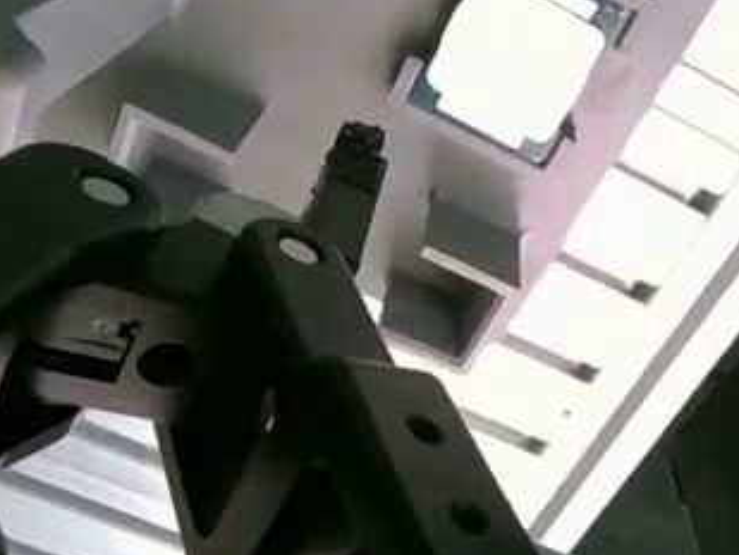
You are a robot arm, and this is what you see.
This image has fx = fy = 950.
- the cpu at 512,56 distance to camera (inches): 11
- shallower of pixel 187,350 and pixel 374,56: pixel 187,350
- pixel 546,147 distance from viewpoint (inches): 12
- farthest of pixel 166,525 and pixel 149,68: pixel 166,525
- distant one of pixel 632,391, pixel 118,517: pixel 118,517
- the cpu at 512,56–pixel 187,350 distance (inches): 8
